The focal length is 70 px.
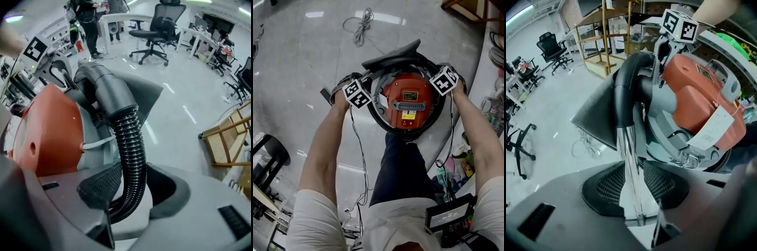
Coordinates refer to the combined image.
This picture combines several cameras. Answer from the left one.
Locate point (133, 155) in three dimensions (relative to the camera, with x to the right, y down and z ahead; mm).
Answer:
(11, 42, 99)

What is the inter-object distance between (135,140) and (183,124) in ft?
1.862

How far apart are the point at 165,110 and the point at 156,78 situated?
0.465 metres

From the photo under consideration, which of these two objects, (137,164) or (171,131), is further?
(171,131)

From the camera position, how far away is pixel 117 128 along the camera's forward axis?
104 millimetres

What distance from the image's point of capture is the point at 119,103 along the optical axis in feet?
0.334

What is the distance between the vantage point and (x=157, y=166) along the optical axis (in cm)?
8.6

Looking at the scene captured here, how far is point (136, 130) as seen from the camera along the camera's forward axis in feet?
0.329

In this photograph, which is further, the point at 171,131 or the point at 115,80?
the point at 171,131

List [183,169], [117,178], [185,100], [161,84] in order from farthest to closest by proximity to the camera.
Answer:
[161,84] → [185,100] → [183,169] → [117,178]

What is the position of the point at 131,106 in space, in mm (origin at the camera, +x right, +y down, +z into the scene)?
(8, -26, 101)

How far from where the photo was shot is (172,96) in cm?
58.7

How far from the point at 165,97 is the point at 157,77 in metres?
0.346

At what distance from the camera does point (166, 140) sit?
0.446 meters

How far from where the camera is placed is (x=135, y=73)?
0.800 m

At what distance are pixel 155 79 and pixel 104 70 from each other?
821mm

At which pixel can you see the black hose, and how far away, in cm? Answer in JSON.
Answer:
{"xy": [131, 147], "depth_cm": 9.9}

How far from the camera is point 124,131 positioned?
10.1 cm
